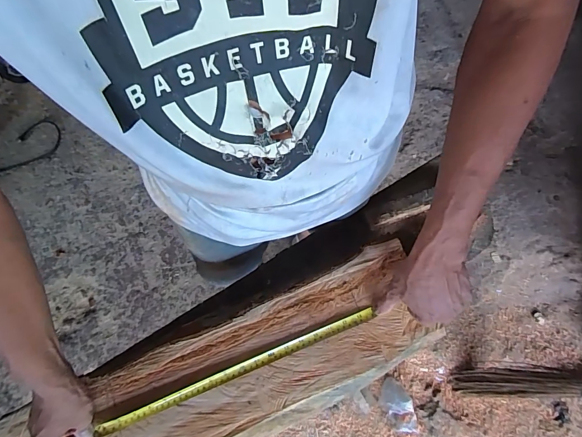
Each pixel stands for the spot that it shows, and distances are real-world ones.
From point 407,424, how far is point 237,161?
1146 mm

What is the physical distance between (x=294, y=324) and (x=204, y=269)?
27.9 centimetres

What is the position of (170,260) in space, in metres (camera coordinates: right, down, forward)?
(-0.468, 0.164, 1.358)

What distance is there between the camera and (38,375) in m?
0.412

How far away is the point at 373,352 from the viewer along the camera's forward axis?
0.536m

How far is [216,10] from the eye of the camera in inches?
8.70

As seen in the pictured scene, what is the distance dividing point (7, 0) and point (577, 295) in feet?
5.192

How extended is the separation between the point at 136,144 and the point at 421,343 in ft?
1.636

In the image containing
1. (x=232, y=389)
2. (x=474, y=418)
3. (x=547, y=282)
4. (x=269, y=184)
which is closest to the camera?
(x=269, y=184)

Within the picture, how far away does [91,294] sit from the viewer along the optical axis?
52.67 inches

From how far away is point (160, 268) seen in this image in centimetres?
134.7

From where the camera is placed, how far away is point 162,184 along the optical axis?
0.456 m

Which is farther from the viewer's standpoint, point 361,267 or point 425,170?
point 425,170

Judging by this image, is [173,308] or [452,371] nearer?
[452,371]

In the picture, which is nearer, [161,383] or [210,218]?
[210,218]

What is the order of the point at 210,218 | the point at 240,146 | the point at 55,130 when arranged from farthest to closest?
the point at 55,130 → the point at 210,218 → the point at 240,146

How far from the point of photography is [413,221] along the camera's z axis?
2.259 ft

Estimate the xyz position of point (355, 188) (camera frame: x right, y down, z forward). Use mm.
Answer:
(84, -39, 448)

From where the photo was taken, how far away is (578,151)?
4.667 feet

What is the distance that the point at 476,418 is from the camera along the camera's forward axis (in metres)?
1.100

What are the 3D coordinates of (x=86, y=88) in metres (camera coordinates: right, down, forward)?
(-0.129, -0.082, 0.220)

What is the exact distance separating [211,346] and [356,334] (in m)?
0.234

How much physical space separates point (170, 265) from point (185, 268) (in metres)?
0.060
